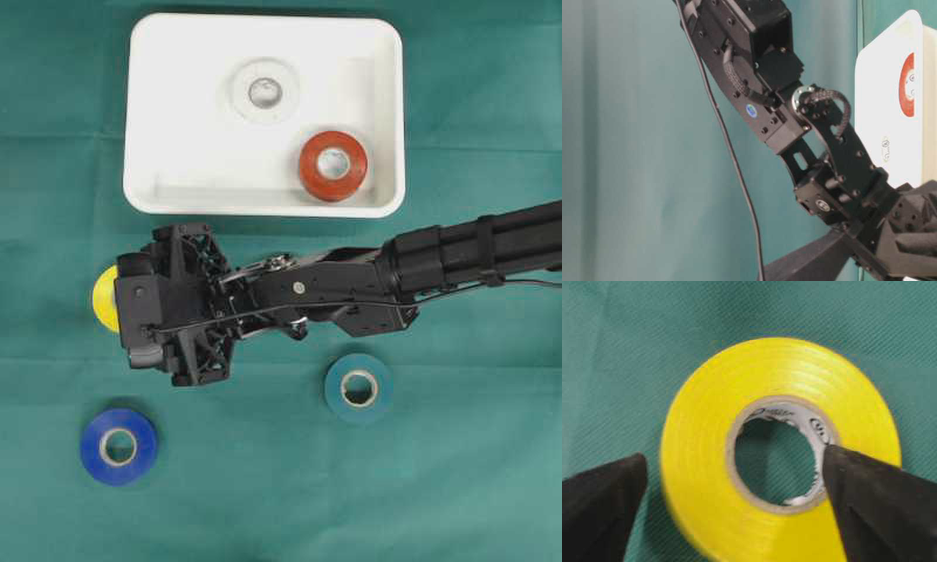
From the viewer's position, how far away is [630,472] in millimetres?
140

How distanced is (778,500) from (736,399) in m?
0.037

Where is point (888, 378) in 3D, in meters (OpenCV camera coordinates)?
(0.050, -0.015, 0.204)

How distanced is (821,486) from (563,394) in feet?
0.287

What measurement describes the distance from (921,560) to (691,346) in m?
0.121

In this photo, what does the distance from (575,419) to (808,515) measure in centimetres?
8.0

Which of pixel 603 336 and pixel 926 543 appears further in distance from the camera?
pixel 603 336

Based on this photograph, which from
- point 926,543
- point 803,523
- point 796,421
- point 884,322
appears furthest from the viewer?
point 884,322

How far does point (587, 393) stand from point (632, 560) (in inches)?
2.19

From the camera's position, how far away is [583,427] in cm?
18.0

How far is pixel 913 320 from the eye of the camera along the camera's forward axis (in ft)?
0.693

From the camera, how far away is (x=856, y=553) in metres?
0.130

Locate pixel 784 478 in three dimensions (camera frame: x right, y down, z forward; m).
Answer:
(0.012, 0.019, 0.186)

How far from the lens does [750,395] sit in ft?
0.561

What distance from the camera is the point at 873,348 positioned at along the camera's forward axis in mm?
206

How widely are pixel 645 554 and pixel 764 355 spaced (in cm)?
7.2

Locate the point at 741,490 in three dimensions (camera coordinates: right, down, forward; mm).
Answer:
(-2, 20, 163)

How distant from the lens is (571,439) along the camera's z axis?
0.178 m

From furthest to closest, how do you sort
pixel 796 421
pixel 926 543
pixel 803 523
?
pixel 796 421 > pixel 803 523 > pixel 926 543

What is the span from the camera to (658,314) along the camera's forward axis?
0.194 m

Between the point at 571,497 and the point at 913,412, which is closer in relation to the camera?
the point at 571,497

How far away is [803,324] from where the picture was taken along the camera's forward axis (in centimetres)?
20.3
